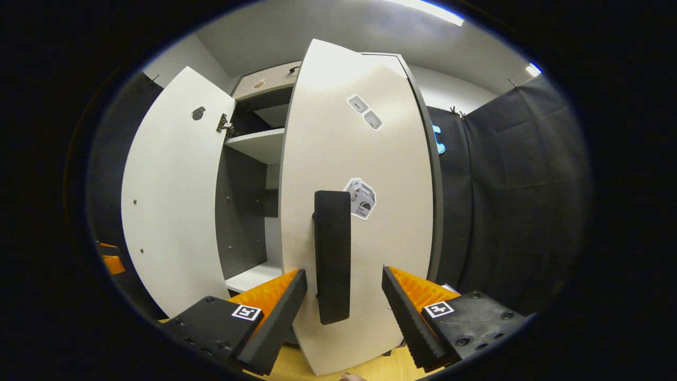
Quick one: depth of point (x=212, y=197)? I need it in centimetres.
32.8 centimetres.
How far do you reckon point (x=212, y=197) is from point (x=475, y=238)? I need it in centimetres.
118.8 centimetres.
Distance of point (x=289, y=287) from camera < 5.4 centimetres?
No.
